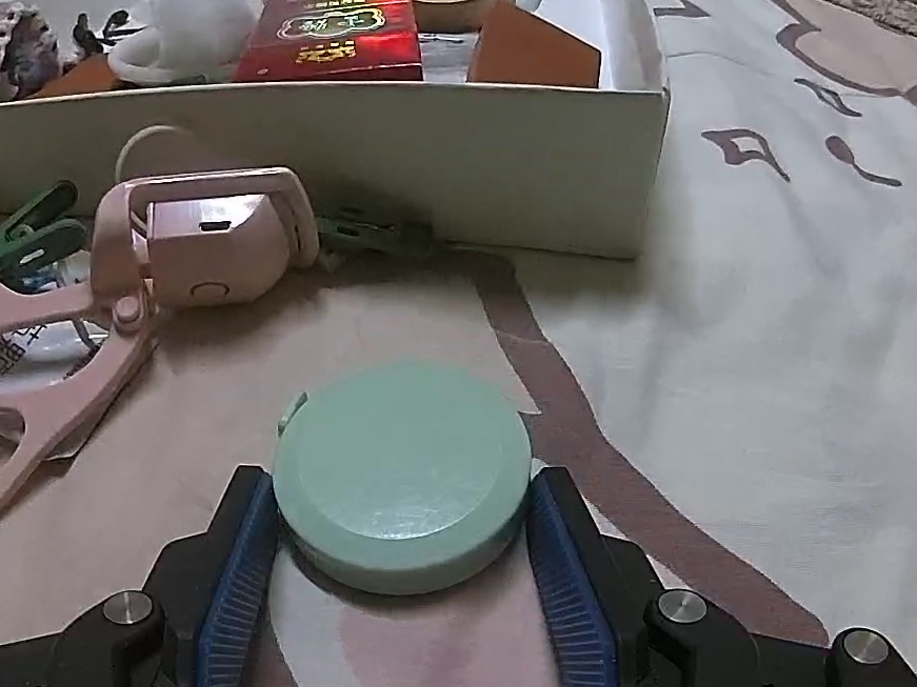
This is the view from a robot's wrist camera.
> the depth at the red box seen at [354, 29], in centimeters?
19.4
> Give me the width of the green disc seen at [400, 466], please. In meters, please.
0.046
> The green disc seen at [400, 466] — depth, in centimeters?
11.6
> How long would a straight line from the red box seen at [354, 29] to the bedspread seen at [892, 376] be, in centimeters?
18.8
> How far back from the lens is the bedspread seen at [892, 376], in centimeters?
13.1
